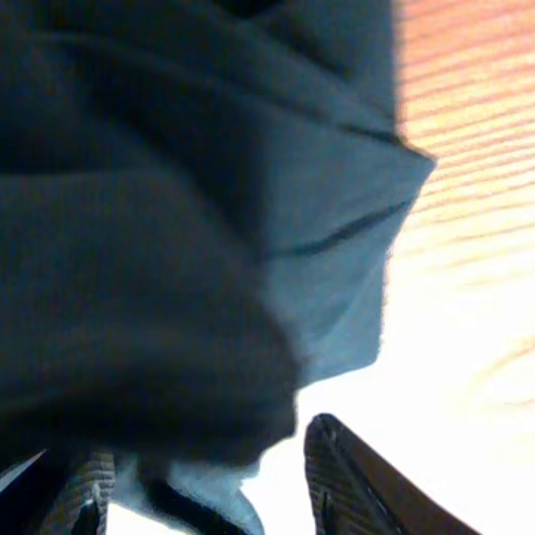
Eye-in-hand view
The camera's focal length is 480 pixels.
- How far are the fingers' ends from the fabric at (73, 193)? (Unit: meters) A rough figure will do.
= 0.07
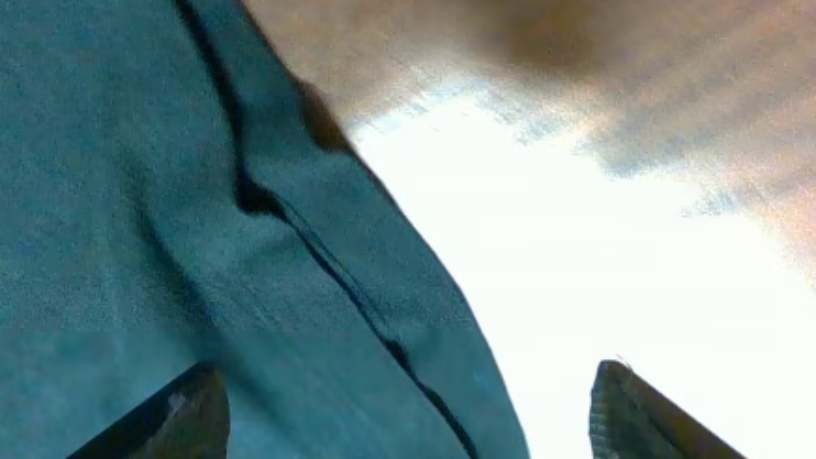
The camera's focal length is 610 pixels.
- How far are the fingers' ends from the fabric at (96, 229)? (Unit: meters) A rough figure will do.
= 0.10
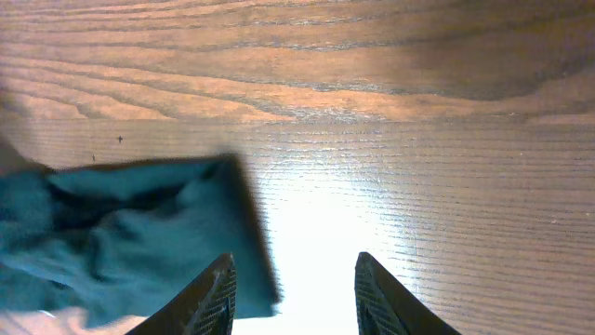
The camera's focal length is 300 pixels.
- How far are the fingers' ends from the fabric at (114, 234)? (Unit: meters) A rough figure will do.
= 0.23
